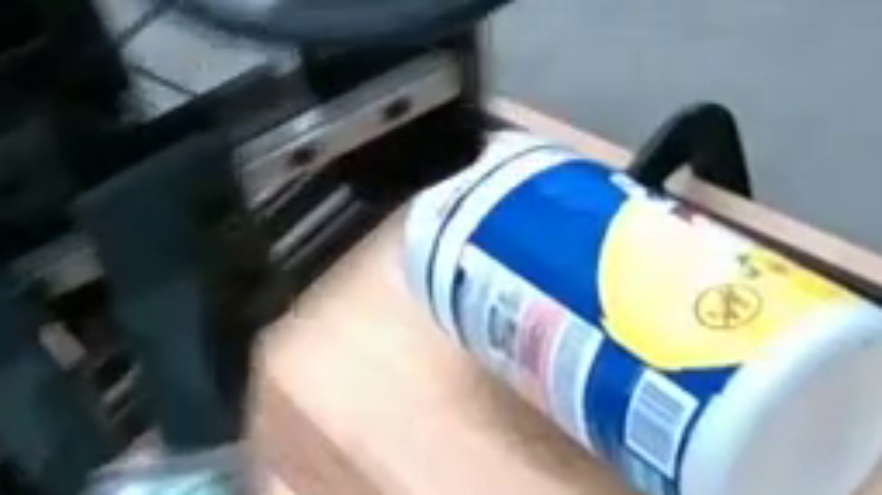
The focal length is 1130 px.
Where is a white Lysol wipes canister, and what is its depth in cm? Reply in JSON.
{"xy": [703, 361], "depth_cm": 40.2}
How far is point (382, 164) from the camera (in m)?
0.238
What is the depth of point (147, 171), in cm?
19.3
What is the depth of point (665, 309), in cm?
42.0
